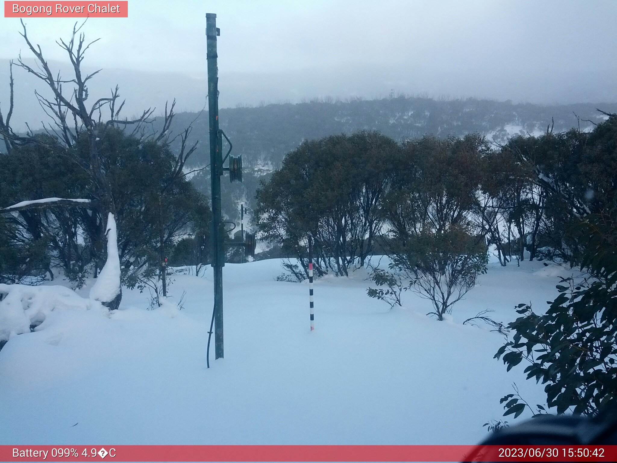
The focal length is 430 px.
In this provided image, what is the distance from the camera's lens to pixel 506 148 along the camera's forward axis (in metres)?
15.7

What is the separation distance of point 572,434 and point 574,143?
1630 cm

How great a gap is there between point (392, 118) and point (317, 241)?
91.2 ft

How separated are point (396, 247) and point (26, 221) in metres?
12.1

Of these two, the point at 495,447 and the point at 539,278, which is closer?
the point at 495,447

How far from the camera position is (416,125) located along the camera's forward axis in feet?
117

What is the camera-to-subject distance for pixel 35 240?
1391cm

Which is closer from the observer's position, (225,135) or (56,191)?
(225,135)

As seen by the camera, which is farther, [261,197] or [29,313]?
[261,197]

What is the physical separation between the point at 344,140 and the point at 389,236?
4.20m

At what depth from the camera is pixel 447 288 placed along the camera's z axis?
819cm

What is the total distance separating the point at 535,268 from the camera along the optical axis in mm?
16078

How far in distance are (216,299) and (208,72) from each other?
2.78 metres

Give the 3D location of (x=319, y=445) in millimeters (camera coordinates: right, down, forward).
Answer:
(86, 1714, 3451)

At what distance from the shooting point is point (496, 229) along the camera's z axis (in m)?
16.9

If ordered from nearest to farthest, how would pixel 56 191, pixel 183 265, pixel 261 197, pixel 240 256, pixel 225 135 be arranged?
pixel 225 135 < pixel 56 191 < pixel 261 197 < pixel 183 265 < pixel 240 256

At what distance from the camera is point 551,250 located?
55.0 feet

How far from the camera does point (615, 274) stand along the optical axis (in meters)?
2.36

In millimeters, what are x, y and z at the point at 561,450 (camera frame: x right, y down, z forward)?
(853, 740, 1453)

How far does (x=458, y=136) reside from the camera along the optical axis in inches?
681

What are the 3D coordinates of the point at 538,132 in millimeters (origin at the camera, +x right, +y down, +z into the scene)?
(9790, -4194, 18297)

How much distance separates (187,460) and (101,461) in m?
0.65

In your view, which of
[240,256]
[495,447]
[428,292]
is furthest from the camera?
[240,256]
